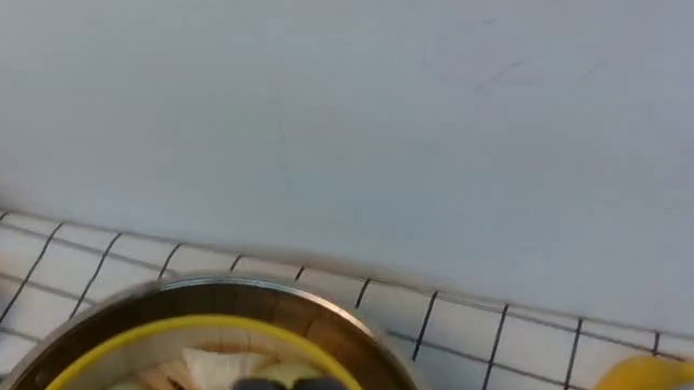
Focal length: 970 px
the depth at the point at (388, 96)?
The point at (388, 96) sits about 54.0 cm away.

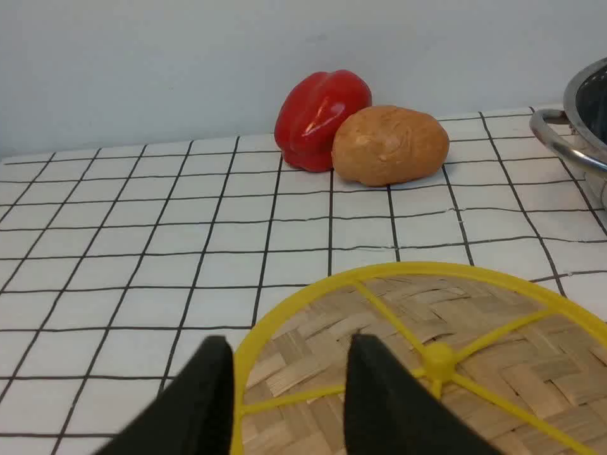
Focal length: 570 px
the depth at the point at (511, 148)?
The point at (511, 148) sits about 48.5 cm away.

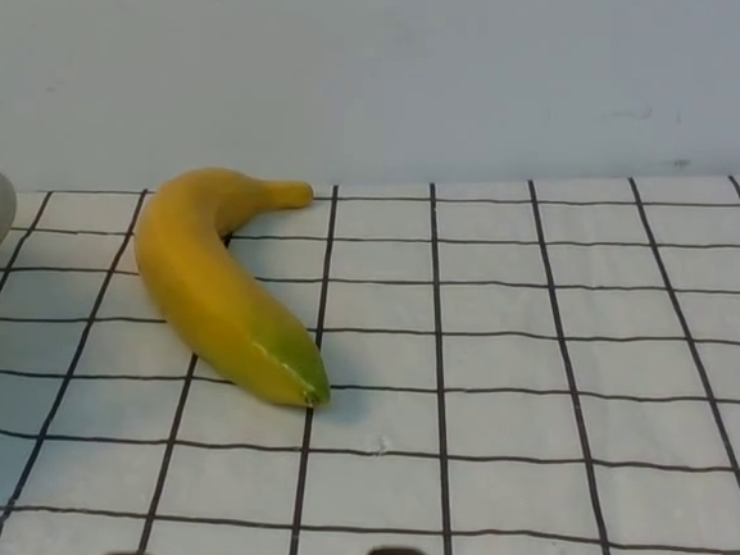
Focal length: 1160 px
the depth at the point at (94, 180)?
The point at (94, 180) sits about 57.1 cm away.

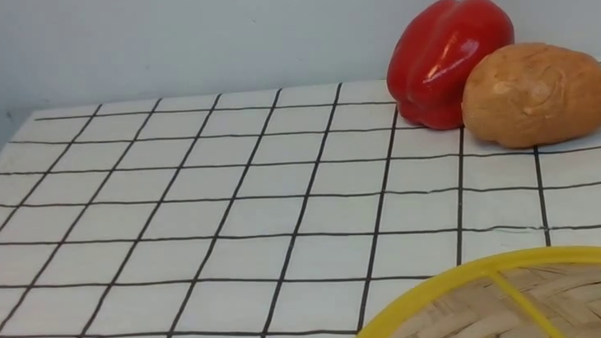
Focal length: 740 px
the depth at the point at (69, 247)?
The point at (69, 247) sits about 43.2 cm away.

